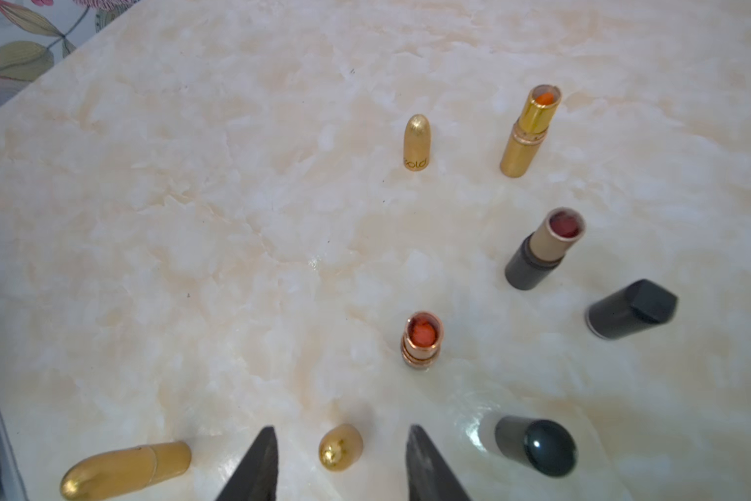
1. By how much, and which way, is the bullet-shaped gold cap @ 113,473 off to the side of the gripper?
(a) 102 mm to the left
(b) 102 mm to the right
a
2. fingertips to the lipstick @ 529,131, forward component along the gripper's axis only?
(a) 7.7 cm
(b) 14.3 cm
b
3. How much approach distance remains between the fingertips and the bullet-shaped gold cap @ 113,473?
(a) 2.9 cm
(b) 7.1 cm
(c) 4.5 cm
a
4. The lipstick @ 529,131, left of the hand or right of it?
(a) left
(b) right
b
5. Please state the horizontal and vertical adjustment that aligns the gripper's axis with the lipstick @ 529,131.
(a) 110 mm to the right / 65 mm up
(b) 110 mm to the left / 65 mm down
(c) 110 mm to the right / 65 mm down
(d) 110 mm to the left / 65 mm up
a
